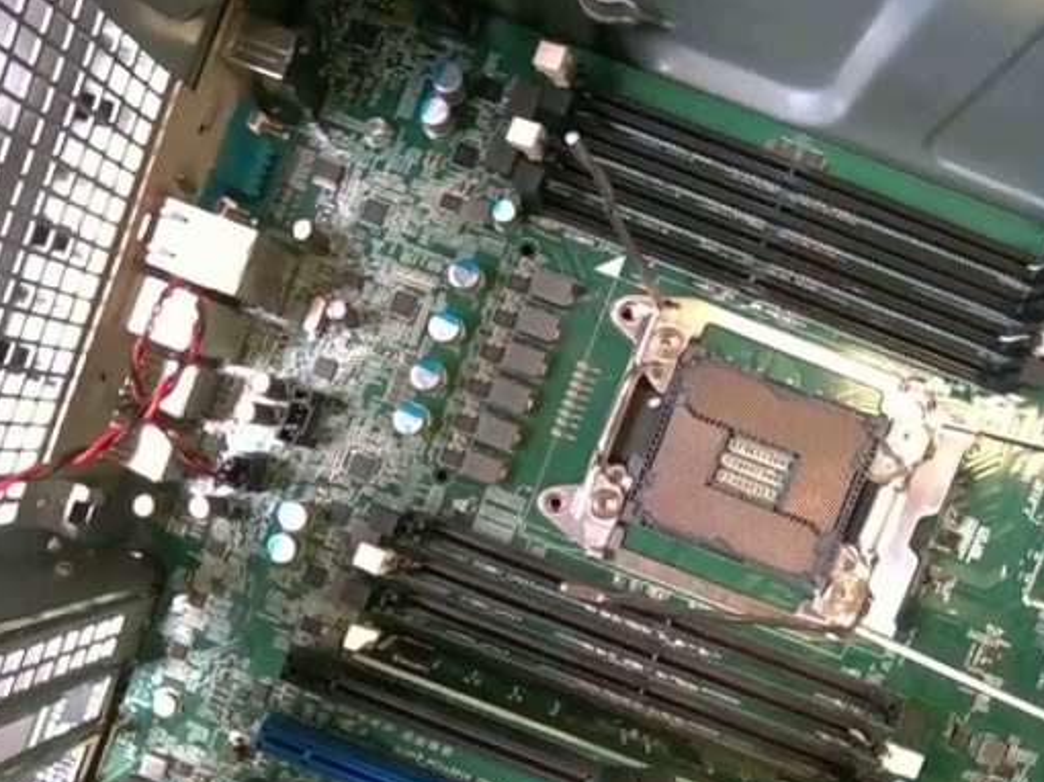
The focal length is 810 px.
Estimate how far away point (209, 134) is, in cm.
20.3
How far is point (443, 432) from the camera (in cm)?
22.4
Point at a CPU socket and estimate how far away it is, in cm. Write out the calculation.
Pixel: (742, 473)
Edges: (656, 431), (855, 506)
Span in the image = sqrt((855 - 656)**2 + (506 - 431)**2) = 213 px
True span ~ 5.8 cm
Distance from the camera = focal length * true span / span in the image = 810 * 5.8 / 213 = 22.1 cm
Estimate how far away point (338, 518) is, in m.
0.225
